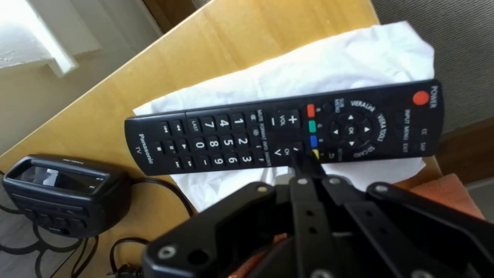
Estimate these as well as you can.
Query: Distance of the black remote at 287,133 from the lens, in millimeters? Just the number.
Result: 189
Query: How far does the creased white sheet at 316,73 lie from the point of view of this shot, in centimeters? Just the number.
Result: 18.6
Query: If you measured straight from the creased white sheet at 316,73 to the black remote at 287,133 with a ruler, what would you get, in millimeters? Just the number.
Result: 43
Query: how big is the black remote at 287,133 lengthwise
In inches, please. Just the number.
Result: 8.4
